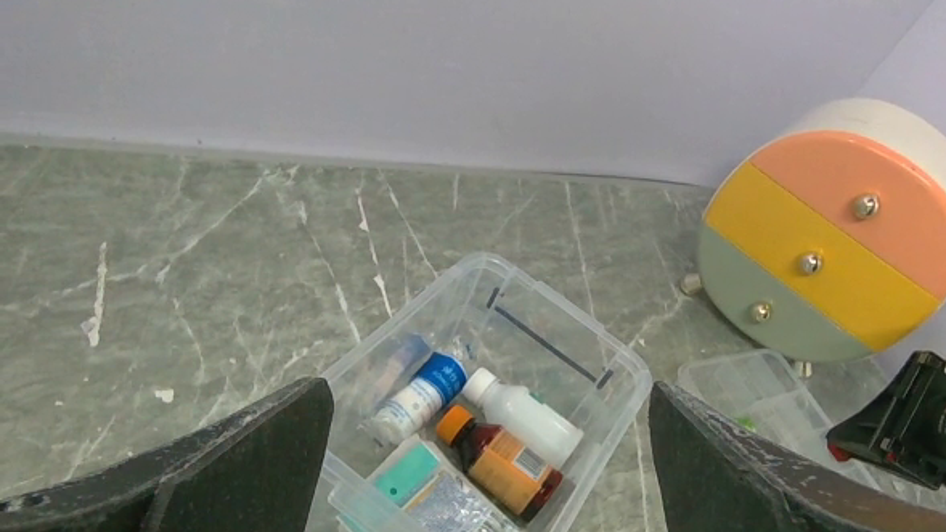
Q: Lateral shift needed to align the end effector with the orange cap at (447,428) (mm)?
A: left 52 mm
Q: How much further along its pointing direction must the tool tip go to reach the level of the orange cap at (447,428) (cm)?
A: 16.1 cm
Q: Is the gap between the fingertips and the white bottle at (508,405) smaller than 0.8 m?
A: yep
